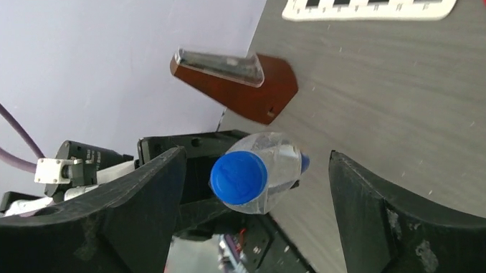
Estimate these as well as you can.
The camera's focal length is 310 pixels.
(1) What is the forward (approach-axis) distance from the jaw tips to the brown metronome? No need to be exact.
Solution: 28 cm
(2) Please say if the brown metronome is on the left or right of the tool.
Solution: left
(3) Give me the fingertip distance to the bottle at (x=259, y=169). No need to be exact.
Solution: 2 cm
(4) Tell me the distance from the viewpoint to the blue cap at (x=240, y=175). No need to be exact.
Solution: 17 cm
(5) Does the hand's line of travel pass the blue cap at (x=240, y=175) at a distance of 4 cm or less?
Solution: yes
